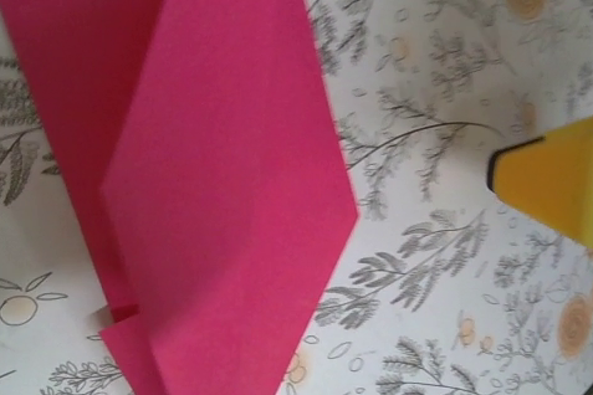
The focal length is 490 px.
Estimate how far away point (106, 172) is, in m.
0.134
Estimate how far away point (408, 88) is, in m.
0.201
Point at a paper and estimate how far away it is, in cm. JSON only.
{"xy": [179, 90], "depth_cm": 14.1}
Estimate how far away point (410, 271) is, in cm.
21.2
